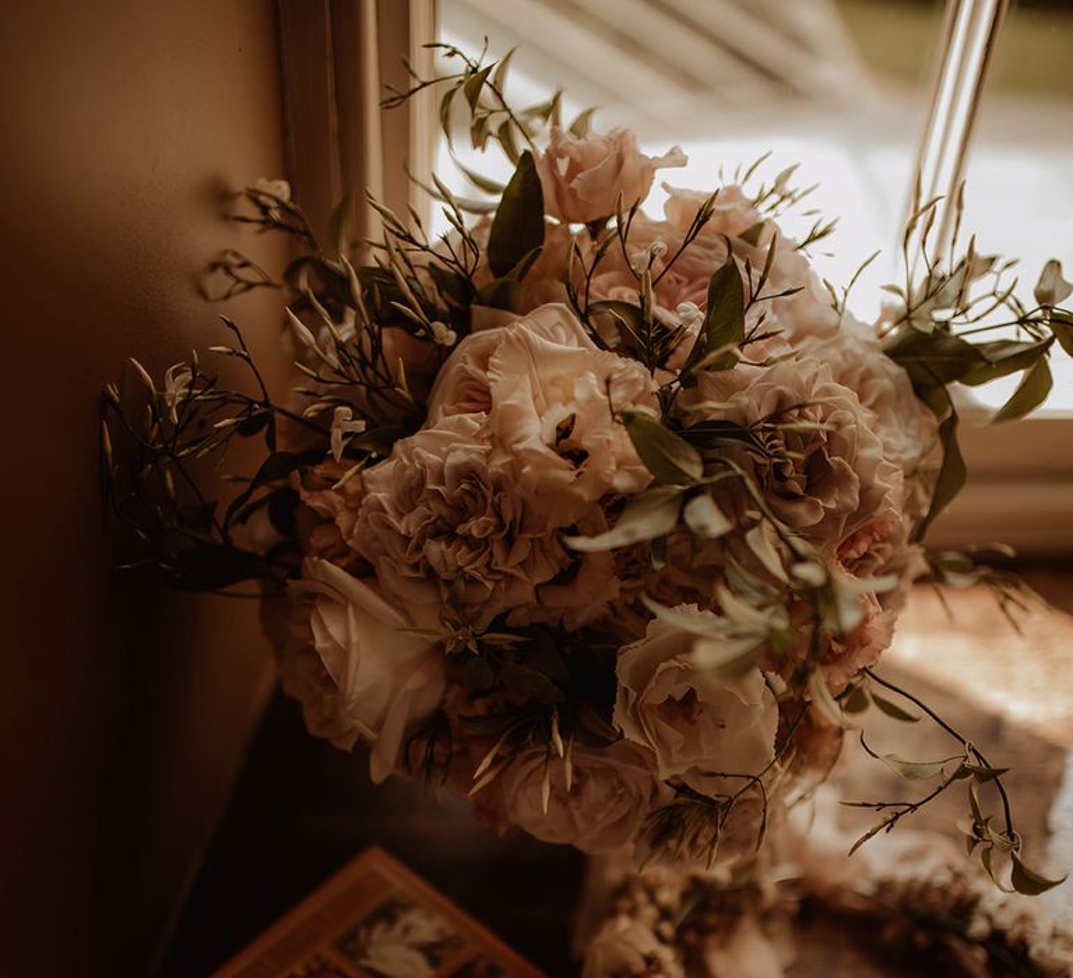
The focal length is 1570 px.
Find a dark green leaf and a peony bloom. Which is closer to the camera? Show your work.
Dark green leaf: at (517, 220), depth: about 70.8 cm
Peony bloom: at (552, 411), depth: about 62.1 cm
Depths: 62.1 < 70.8
Answer: peony bloom
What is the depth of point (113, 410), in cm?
67.9
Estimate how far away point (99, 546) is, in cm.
68.2
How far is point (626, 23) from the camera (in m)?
0.931
